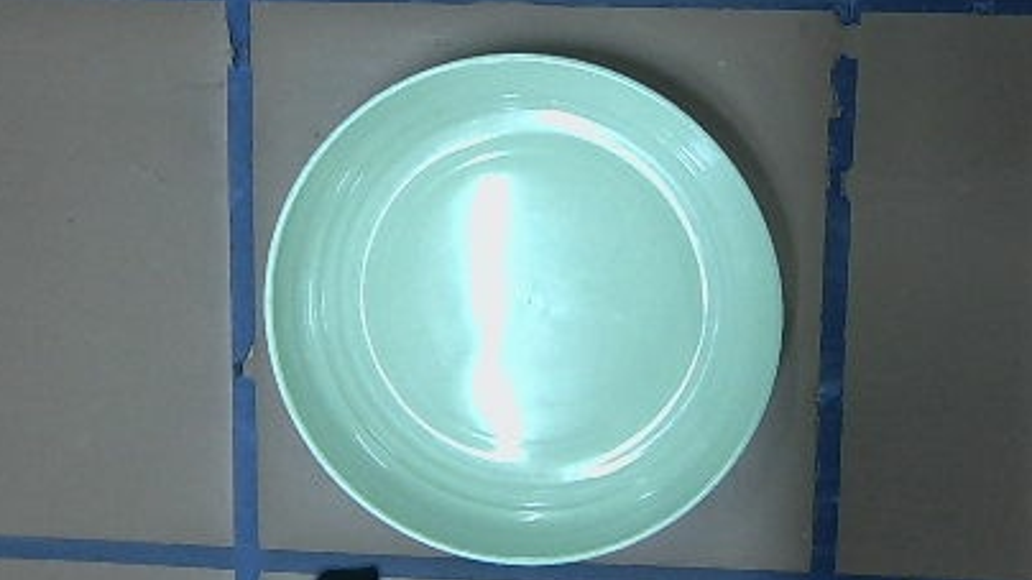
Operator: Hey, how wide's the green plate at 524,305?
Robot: Probably around 207mm.
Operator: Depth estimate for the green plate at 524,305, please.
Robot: Maybe 483mm.
